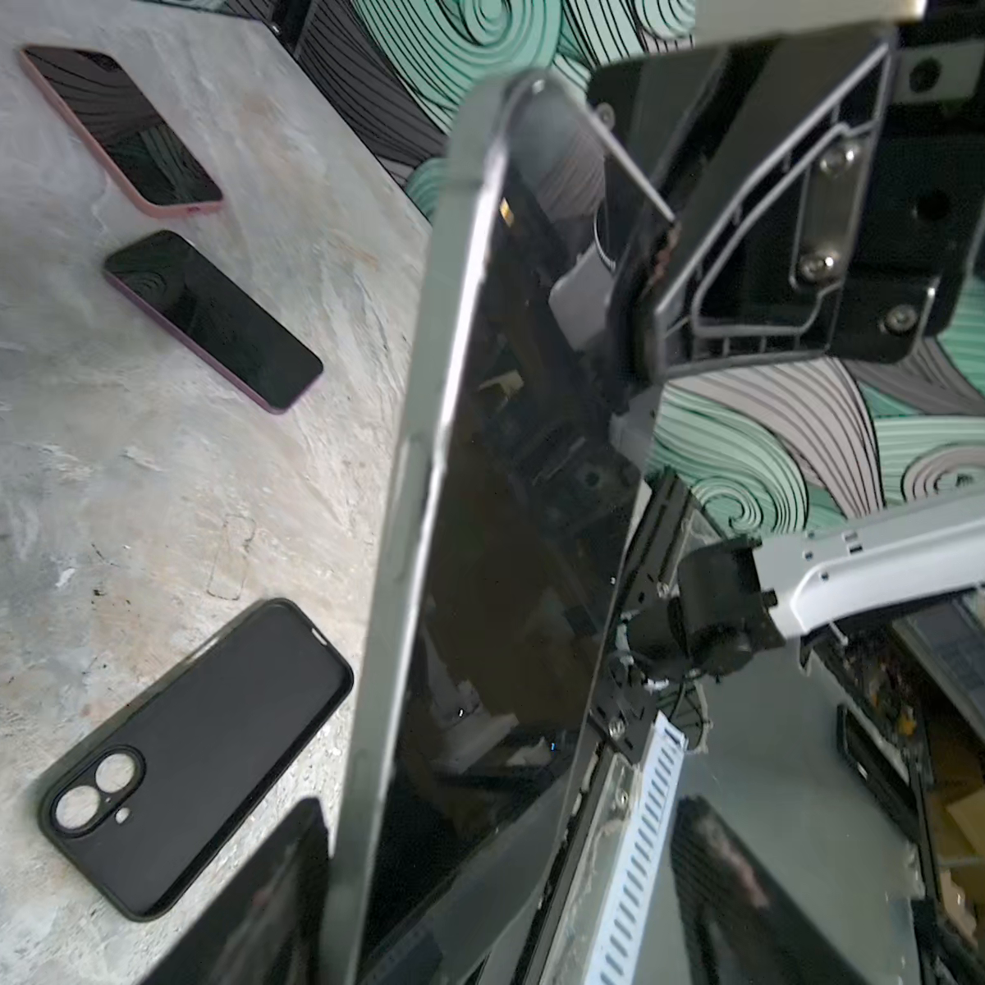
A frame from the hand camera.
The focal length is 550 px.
> Image-space vertical direction of the pink case near [147, 207] relative to the black phone case near [218, 733]: up or down?
up
> Move the black phone case near [218, 733], not the camera: which way, horizontally, gets it centred in the image?
right
> Given a maximum jaw aperture of 37 mm, is the black phone case near [218, 733] narrow enough to be grasped between the jaws? Yes or no?
No.
